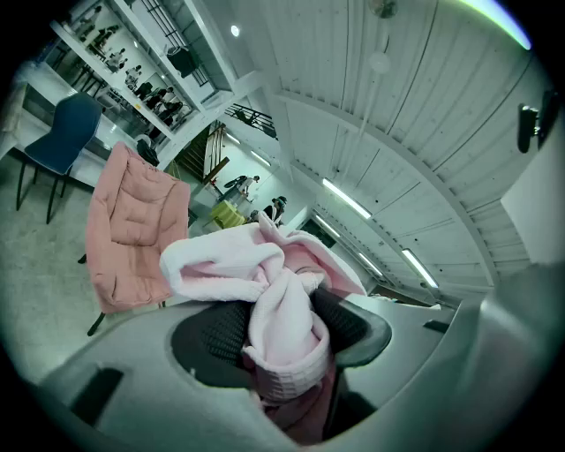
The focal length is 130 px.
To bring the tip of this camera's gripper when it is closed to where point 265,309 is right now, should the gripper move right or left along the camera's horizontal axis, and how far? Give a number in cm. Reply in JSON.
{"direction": "left", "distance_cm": 2.1}

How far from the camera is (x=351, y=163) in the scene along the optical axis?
2.118m

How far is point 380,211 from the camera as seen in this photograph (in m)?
2.420

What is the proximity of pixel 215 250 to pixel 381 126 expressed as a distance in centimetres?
203.9

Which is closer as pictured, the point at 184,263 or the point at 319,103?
the point at 184,263

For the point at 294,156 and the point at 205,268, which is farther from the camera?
the point at 294,156

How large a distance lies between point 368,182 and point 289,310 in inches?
106.07

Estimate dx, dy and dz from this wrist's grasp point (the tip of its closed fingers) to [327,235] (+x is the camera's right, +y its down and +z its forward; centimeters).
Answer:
(168.8, 39.1, 483.4)

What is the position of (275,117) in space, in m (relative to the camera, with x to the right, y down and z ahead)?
(-0.137, -2.115, 2.248)

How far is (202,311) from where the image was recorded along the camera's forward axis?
0.063 metres

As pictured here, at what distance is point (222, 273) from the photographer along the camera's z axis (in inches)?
3.33

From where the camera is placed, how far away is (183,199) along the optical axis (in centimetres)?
83.9

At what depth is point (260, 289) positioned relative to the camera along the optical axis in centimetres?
9.1

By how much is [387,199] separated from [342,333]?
108.70 inches

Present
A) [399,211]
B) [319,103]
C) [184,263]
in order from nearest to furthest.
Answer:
1. [184,263]
2. [319,103]
3. [399,211]

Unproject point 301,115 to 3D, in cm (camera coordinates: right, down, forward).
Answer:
(34.2, -199.1, 203.4)

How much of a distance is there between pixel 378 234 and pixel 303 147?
9.068 ft

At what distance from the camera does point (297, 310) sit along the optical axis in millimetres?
87

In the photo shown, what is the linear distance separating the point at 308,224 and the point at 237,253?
5102 mm

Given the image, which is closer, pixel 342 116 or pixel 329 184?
pixel 342 116

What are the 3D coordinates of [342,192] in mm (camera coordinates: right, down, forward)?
(1114, -580, 2351)

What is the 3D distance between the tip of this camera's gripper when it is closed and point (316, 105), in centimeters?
225.5

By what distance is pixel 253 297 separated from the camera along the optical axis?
0.287 ft

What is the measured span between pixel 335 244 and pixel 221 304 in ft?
17.267

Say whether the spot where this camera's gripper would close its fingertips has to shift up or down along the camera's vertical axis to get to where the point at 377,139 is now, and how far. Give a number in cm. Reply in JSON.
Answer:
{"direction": "up", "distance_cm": 105.1}

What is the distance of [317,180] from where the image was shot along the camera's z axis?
3.406m

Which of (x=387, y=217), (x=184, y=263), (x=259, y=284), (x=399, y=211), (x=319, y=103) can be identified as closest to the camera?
(x=184, y=263)
